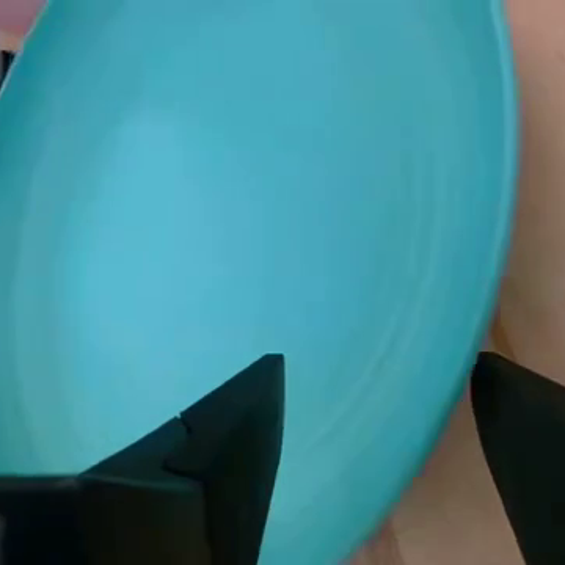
the plate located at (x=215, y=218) distance (gripper tips) = 92 mm.
